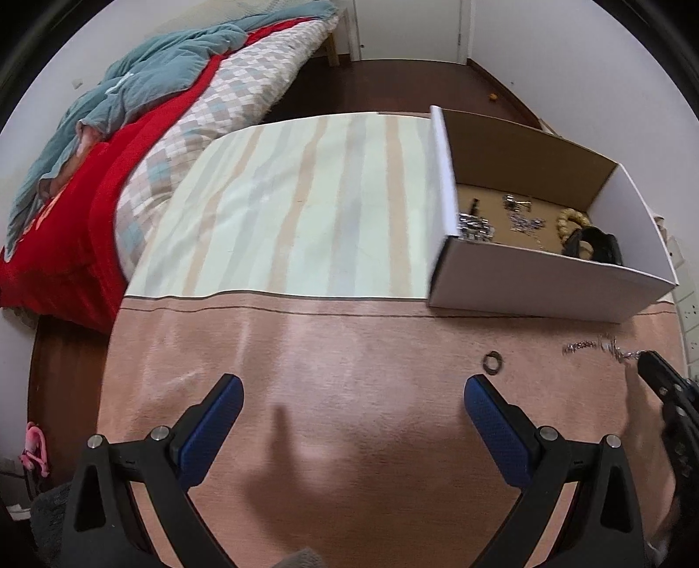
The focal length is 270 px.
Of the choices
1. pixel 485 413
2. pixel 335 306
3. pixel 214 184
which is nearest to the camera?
pixel 485 413

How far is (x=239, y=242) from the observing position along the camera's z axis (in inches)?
7.64

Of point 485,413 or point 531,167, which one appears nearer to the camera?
point 485,413

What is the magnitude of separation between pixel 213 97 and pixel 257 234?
372 millimetres

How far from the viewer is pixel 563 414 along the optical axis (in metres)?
0.113

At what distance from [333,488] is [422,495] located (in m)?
0.048

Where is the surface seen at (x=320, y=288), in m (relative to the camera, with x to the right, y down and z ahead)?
(-0.018, 0.003, 0.169)

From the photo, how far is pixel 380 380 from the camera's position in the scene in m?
0.140

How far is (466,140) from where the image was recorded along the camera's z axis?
0.164m

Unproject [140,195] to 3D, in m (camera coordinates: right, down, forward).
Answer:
(-0.238, -0.105, 0.227)

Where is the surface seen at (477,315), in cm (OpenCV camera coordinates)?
(7.8, 1.9, 15.1)

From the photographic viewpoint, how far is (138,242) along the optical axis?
0.736 feet

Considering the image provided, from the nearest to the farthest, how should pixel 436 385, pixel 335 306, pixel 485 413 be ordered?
pixel 485 413, pixel 436 385, pixel 335 306

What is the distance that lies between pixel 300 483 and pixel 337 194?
0.202 metres

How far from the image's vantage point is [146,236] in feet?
0.745

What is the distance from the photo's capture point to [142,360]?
15.5 centimetres

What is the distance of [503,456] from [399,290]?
0.114 meters

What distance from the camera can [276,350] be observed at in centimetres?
15.3

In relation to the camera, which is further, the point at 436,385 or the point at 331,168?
the point at 331,168

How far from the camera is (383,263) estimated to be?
0.174m

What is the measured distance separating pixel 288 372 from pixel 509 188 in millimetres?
221

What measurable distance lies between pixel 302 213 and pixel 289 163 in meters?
0.072

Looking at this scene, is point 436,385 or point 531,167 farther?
point 531,167
